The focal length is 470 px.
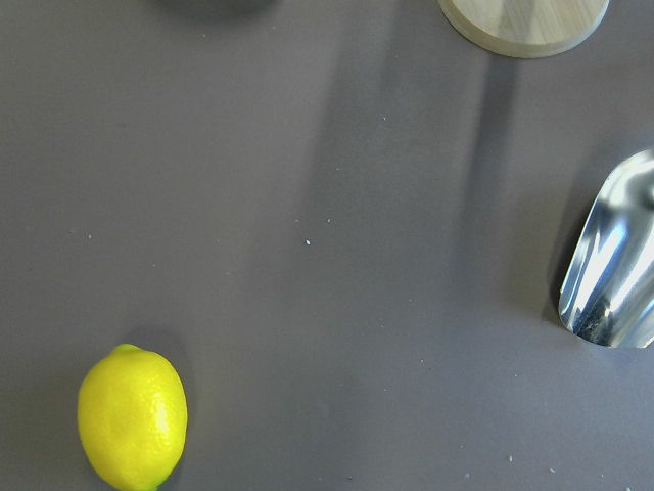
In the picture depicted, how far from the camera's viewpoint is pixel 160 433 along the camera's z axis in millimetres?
283

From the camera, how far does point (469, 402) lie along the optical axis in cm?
33.4

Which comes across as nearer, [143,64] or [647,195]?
[647,195]

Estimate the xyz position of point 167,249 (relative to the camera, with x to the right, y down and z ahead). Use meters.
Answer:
(-0.122, 0.004, 0.359)

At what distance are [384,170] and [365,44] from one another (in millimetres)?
114

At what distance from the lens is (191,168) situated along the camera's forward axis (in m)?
0.373

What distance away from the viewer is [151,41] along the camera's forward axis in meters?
0.398

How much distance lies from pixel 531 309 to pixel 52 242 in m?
0.365

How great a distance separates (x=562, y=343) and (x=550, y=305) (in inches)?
1.11

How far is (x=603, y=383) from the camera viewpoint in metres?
0.337

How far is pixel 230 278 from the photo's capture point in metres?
0.354

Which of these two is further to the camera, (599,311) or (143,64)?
(143,64)

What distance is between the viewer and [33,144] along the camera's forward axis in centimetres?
37.7

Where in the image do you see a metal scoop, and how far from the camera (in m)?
(613, 256), 0.331 m

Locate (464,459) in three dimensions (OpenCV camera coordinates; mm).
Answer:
(95, 149, 325)

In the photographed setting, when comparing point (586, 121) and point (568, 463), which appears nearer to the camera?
point (568, 463)

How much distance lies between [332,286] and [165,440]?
15.0 cm

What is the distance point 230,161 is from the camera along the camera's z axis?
374 millimetres
